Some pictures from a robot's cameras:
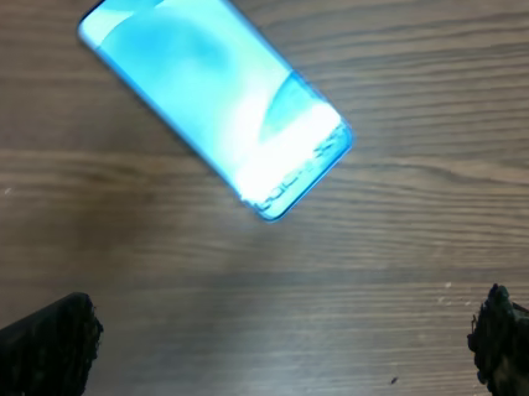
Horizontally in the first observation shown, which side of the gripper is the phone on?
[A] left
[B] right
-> A
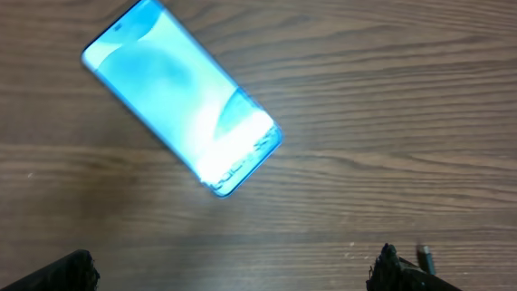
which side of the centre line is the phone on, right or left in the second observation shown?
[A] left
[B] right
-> A
